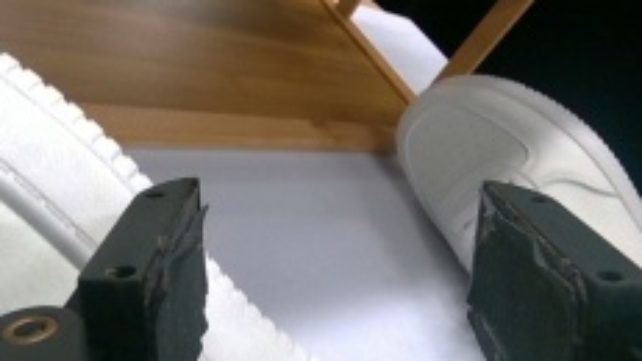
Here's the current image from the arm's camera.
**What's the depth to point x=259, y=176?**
0.341 meters

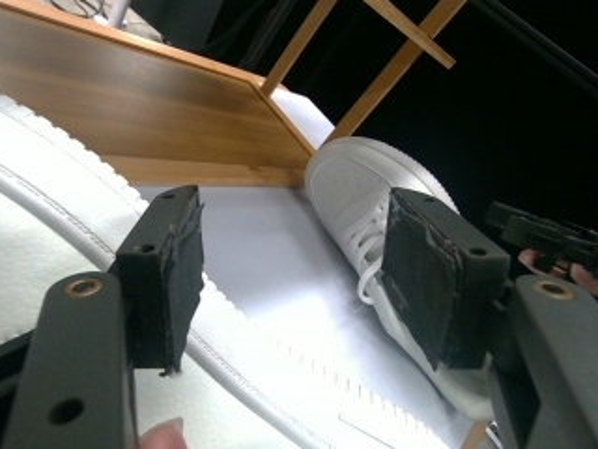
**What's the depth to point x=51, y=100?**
0.284 meters

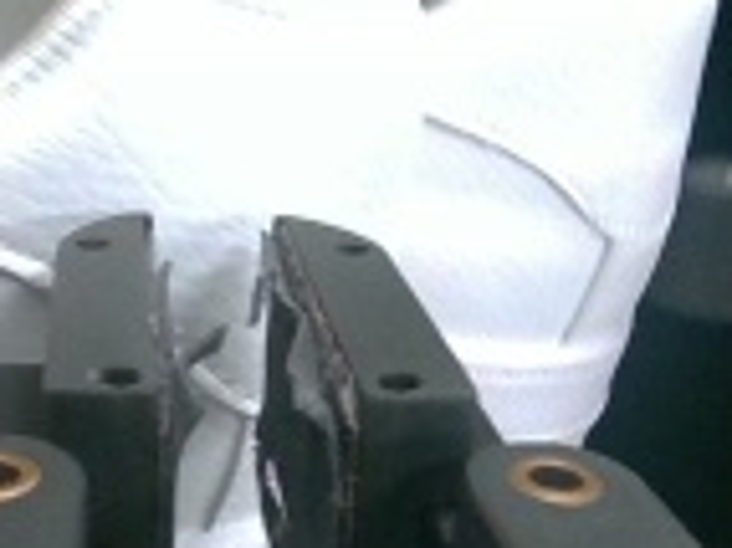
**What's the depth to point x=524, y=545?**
0.071 meters

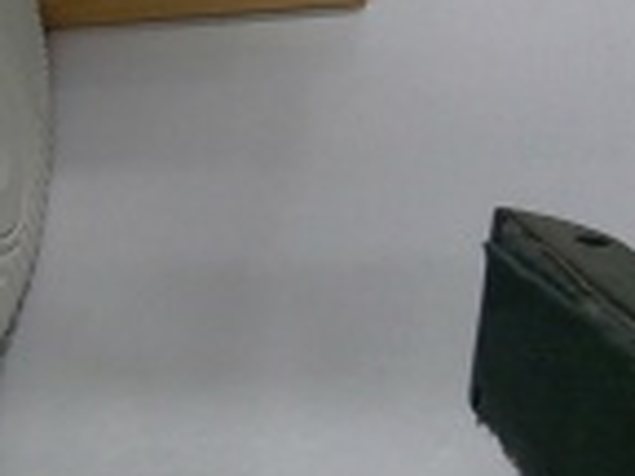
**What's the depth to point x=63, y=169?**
0.231 meters

